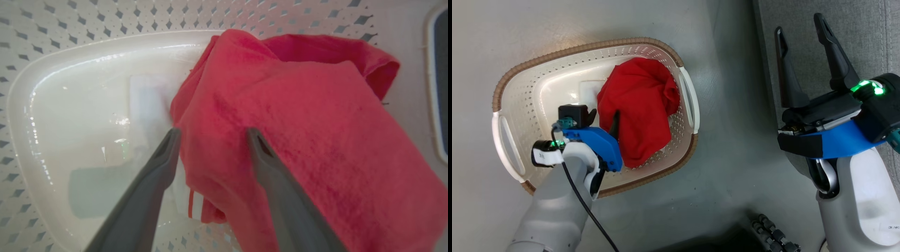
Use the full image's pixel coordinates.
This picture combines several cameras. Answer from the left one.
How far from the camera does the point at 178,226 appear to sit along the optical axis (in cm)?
17.2

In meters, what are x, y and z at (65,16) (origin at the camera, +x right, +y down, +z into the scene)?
(-0.105, -0.073, 0.108)

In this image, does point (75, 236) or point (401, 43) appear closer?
point (401, 43)

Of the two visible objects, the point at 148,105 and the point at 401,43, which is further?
the point at 148,105

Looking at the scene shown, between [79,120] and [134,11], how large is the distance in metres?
0.10

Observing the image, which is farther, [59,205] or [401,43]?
[59,205]

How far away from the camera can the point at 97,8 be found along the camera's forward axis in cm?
11.4

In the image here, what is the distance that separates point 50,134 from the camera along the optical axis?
0.471 ft

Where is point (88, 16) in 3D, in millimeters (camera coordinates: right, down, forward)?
(-95, -78, 118)

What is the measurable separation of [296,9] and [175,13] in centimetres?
9.8

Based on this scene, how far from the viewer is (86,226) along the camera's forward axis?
15.4 cm

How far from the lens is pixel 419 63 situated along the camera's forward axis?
100mm

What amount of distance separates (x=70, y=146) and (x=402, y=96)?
0.26 metres

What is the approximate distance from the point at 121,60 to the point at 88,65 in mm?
26

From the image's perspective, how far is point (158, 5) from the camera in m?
0.13

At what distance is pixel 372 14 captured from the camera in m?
0.11

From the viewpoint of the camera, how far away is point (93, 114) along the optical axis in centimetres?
15.5
